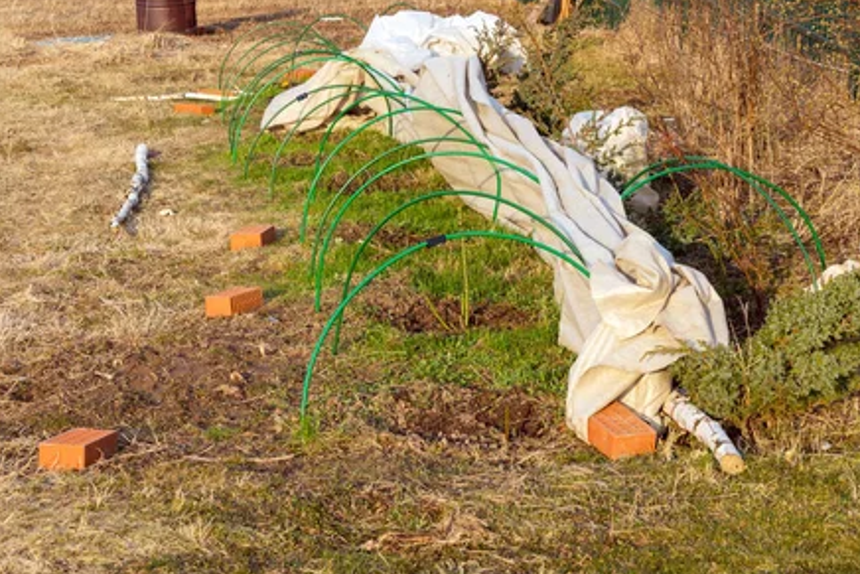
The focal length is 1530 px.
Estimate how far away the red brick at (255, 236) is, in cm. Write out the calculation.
Endpoints: (228, 241), (276, 233)
Physical size ≈ 24.9 cm
Size in pixels = √((276 - 228)² + (241 - 233)²) = 49 px
Distance = focal length · physical size / size in pixels = 1530 · 24.9 / 49 = 777.5 cm
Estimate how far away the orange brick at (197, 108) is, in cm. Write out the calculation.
Endpoints: (172, 107), (217, 110)
Physical size ≈ 37.1 cm
Size in pixels = √((217 - 172)² + (110 - 107)²) = 45 px
Distance = focal length · physical size / size in pixels = 1530 · 37.1 / 45 = 1261.4 cm
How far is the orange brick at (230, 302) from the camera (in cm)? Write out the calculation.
Endpoints: (204, 308), (263, 295)
Physical size ≈ 26.3 cm
Size in pixels = √((263 - 204)² + (308 - 295)²) = 60 px
Distance = focal length · physical size / size in pixels = 1530 · 26.3 / 60 = 670.6 cm
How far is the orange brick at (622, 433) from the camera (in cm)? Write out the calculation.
Endpoints: (586, 435), (658, 436)
Physical size ≈ 23.3 cm
Size in pixels = √((658 - 586)² + (436 - 435)²) = 72 px
Distance = focal length · physical size / size in pixels = 1530 · 23.3 / 72 = 495.1 cm
